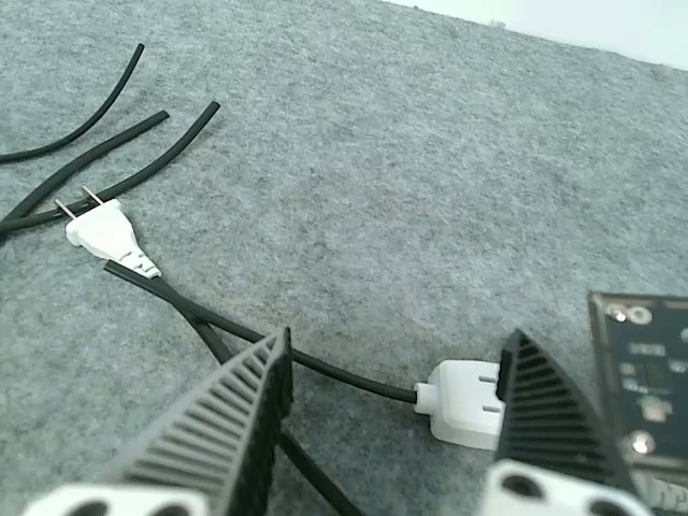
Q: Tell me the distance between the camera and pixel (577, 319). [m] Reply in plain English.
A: Looks like 0.213 m.
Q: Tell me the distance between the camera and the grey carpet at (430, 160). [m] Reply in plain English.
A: Looks like 0.245 m.
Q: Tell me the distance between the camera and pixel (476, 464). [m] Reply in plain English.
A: Looks like 0.170 m.
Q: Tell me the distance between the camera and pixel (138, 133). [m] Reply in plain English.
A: Looks like 0.211 m.
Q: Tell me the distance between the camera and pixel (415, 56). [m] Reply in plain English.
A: Looks like 0.293 m.
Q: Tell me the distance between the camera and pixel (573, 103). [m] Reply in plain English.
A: Looks like 0.301 m.
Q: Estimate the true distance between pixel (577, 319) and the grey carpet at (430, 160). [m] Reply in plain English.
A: Straight line: 0.101 m.
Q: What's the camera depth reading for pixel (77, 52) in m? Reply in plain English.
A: Maybe 0.230 m.
